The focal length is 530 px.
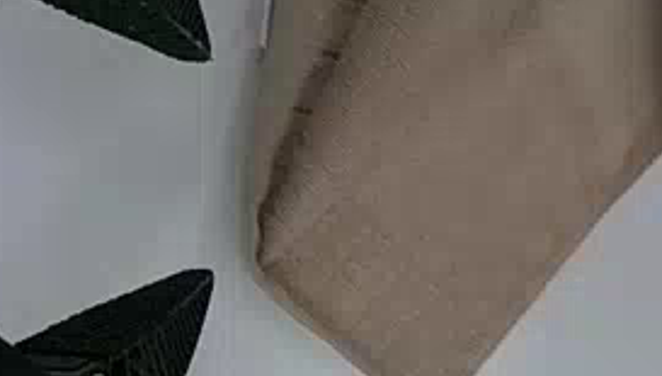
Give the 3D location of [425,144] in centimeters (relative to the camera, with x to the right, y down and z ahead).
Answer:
(5.1, -2.3, 27.8)

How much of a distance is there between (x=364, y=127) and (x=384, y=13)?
0.056 m

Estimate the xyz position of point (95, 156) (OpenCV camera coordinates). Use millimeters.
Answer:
(-106, -15, 258)

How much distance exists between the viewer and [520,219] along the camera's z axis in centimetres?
31.6

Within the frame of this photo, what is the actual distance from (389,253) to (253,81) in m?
0.119

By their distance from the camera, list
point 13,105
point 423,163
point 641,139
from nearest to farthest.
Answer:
point 13,105, point 423,163, point 641,139

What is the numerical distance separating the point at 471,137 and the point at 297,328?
0.472ft

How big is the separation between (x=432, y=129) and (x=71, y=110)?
16.9 centimetres

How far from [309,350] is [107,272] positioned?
0.366 ft

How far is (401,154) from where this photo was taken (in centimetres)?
27.4

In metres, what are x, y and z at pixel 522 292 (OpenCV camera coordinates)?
(0.125, 0.068, 0.332)

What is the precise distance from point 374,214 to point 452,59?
9.2cm

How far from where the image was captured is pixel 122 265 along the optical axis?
0.896 ft

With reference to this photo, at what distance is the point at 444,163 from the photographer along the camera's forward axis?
0.944ft

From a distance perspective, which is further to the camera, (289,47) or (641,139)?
(641,139)

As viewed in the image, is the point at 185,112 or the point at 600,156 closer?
the point at 185,112

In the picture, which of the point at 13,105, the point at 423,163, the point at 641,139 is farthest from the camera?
the point at 641,139

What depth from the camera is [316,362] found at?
1.006 ft

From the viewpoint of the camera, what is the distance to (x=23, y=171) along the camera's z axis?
24.9 cm

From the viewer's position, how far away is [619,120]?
317 millimetres

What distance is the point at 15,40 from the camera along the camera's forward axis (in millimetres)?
231

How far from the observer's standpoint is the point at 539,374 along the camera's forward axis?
35.4 centimetres
